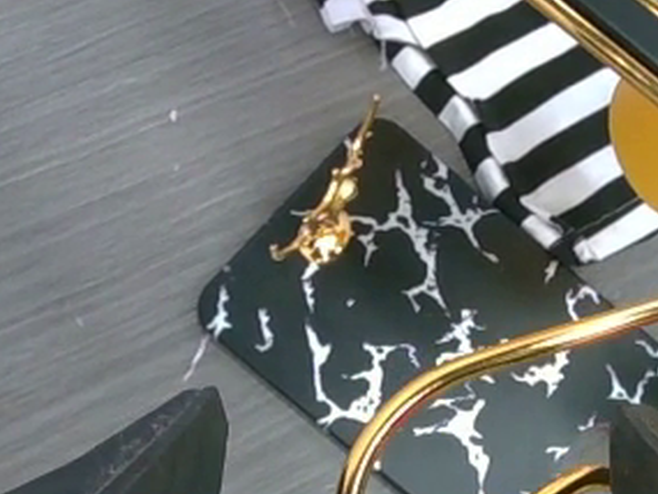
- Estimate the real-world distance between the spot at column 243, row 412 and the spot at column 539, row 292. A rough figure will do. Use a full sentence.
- A string stretched from the spot at column 243, row 412 to the spot at column 539, row 292 would measure 6 inches.
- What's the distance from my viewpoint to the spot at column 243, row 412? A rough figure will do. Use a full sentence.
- Measured from the camera, the spot at column 243, row 412 is 17 inches away.
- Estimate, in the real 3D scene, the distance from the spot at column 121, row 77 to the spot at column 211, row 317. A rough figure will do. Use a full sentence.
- The estimated distance from the spot at column 211, row 317 to the spot at column 121, row 77 is 5 inches.
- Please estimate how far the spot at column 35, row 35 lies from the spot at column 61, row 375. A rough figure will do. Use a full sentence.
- The estimated distance from the spot at column 61, row 375 to the spot at column 35, row 35 is 7 inches.
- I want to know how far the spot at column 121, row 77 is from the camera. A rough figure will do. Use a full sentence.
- The spot at column 121, row 77 appears at a camera distance of 19 inches.
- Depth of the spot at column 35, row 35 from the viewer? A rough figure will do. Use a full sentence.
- In this image, the depth of the spot at column 35, row 35 is roughly 19 inches.
